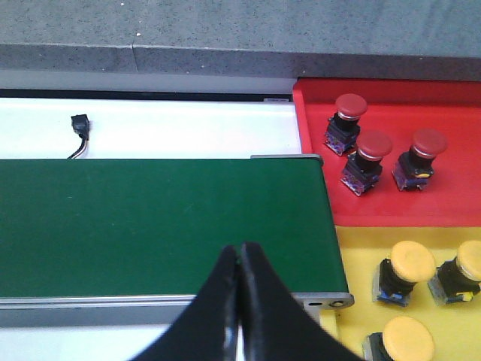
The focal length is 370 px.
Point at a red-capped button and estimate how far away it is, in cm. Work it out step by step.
Location: (351, 105)
Edge pixels: (336, 105), (367, 105)
Span in the image = 367 - 336 = 31 px
Actual span ≈ 3.6 cm
Depth = focal length * actual span / span in the image = 370 * 3.6 / 31 = 43.0 cm
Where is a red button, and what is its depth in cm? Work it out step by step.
Location: (374, 144)
Edge pixels: (357, 145), (391, 145)
Span in the image = 391 - 357 = 34 px
Actual span ≈ 3.6 cm
Depth = focal length * actual span / span in the image = 370 * 3.6 / 34 = 39.2 cm
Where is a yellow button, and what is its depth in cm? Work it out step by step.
Location: (408, 341)
Edge pixels: (382, 338), (432, 338)
Span in the image = 432 - 382 = 50 px
Actual span ≈ 3.6 cm
Depth = focal length * actual span / span in the image = 370 * 3.6 / 50 = 26.6 cm
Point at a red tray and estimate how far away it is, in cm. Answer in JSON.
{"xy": [403, 105], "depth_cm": 55.4}
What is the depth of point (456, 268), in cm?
33.4
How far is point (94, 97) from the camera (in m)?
0.56
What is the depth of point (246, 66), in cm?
50.1
